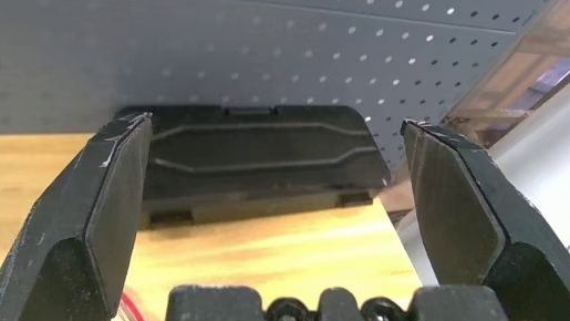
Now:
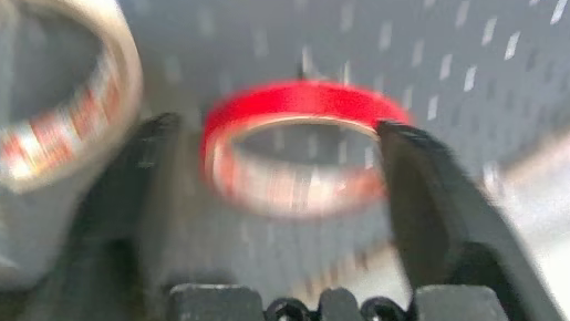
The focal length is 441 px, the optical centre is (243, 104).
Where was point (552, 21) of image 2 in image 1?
out of view
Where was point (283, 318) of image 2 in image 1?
on the gripper
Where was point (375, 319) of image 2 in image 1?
on the gripper
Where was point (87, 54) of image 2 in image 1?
out of view
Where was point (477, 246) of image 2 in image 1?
on the gripper
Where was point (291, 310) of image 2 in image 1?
on the gripper
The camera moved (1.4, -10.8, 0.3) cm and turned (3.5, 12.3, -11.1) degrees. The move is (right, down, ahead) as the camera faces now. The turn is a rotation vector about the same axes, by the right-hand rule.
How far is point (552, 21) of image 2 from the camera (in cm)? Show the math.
In image 1: out of view, so can't triangulate
Estimated depth ≈ 20.7 cm
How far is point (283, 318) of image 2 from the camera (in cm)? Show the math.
In image 1: it moves with the camera, so can't triangulate
Estimated depth ≈ 7.1 cm
